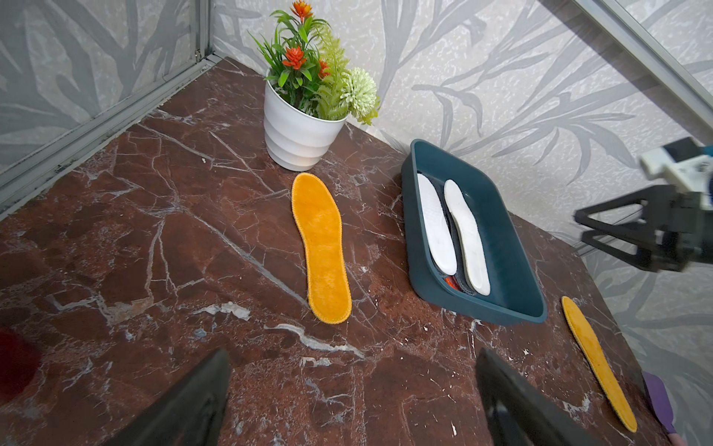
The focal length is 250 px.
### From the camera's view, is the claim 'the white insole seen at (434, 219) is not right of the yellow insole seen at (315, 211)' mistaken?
yes

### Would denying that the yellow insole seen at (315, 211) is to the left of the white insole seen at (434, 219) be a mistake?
yes

